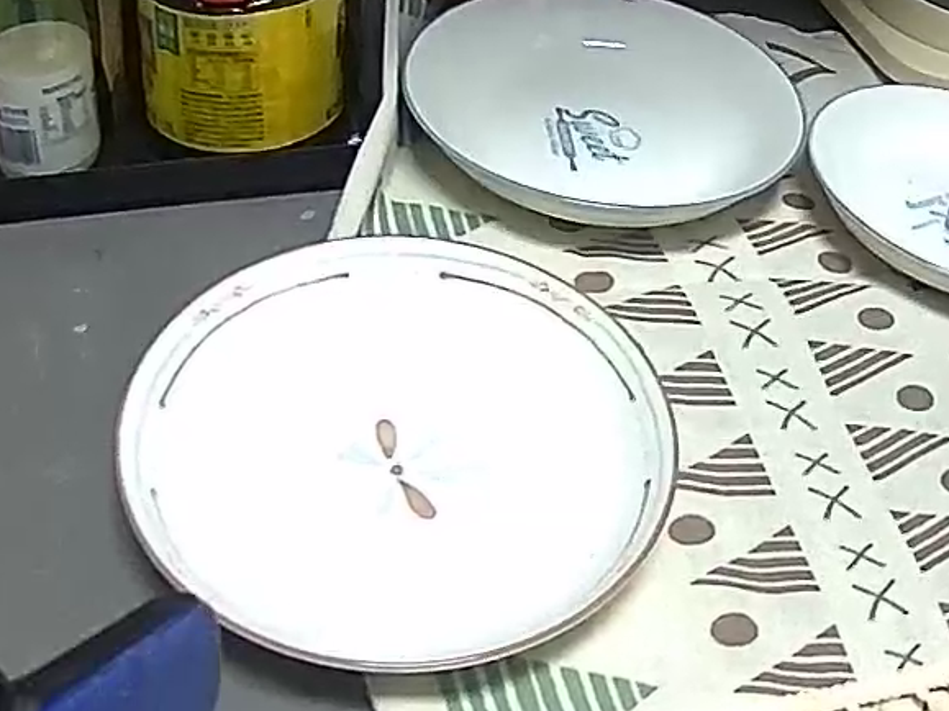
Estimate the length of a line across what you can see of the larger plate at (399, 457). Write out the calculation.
Physical span ≈ 19.5 cm
Edges: (117, 455), (676, 455)
Apparent span = 676 − 117 = 559 px
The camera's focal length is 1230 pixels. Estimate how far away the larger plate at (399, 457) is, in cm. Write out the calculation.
Distance from the camera = focal length × physical span / apparent span = 1230 × 19.5 / 559 = 42.9 cm
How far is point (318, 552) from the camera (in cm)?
40.3
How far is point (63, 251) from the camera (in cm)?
50.4
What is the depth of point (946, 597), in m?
0.438
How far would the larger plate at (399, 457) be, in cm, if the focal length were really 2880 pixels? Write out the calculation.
Distance from the camera = focal length × physical span / apparent span = 2880 × 19.5 / 559 = 100.5 cm
